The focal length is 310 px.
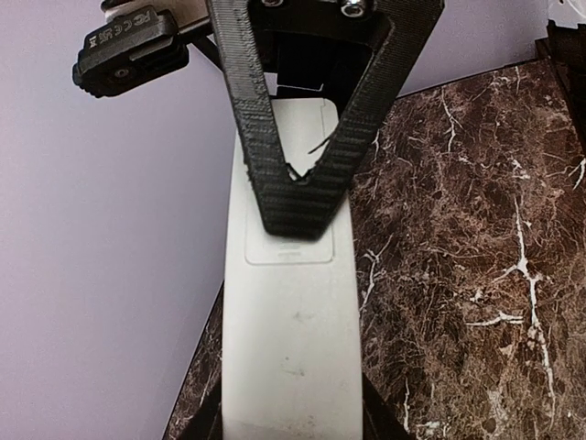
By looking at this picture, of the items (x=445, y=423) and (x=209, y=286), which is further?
(x=209, y=286)

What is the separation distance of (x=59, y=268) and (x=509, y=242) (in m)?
0.733

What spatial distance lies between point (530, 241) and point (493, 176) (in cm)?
12.2

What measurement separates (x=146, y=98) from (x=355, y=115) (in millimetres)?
713

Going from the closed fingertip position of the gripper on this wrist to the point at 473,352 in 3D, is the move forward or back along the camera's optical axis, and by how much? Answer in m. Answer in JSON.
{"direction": "forward", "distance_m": 0.199}

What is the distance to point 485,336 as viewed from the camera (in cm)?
29.0

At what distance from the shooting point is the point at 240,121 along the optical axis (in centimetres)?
7.3

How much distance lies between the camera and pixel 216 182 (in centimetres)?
76.2

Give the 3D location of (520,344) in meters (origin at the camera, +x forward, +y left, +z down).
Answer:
(0.257, -0.256, 0.133)

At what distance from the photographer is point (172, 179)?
0.680 m

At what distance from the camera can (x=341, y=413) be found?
0.212ft

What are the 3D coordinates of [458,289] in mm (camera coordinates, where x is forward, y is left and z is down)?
(347, -217, 85)

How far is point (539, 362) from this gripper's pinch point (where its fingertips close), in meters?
0.313

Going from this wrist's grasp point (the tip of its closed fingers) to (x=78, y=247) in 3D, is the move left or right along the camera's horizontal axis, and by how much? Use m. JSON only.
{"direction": "left", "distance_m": 0.405}

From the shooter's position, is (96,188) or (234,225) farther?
(96,188)

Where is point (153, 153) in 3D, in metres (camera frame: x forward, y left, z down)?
(0.652, 0.296, -0.151)

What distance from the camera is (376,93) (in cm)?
7.1

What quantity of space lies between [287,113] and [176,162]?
65.3 cm

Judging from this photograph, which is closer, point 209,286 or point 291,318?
point 291,318

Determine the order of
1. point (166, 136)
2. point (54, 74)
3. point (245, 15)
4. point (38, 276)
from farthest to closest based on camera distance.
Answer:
point (166, 136), point (54, 74), point (38, 276), point (245, 15)

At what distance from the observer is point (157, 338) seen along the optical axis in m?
0.608

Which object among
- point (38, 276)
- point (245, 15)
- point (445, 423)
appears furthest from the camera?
point (38, 276)

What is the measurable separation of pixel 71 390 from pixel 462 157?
833 mm

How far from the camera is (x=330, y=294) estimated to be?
0.245 ft

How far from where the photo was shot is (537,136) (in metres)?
0.359

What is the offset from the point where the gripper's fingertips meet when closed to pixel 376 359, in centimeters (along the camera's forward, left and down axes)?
(27.7, -11.6, 12.5)

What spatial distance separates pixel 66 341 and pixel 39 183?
0.307 m
